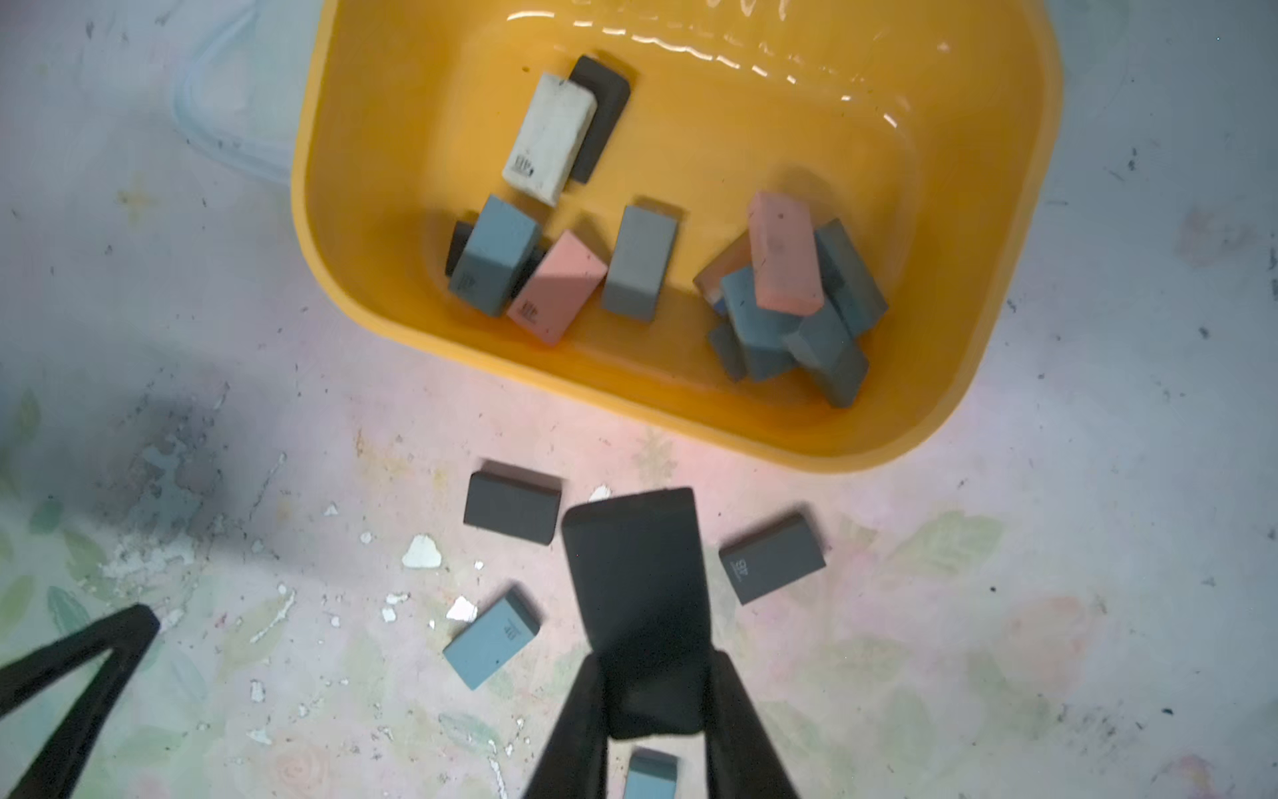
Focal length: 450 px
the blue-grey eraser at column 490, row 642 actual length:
0.047 meters
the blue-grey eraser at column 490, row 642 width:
0.025 meters
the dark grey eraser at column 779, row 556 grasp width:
0.026 meters
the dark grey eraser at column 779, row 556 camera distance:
0.213 meters
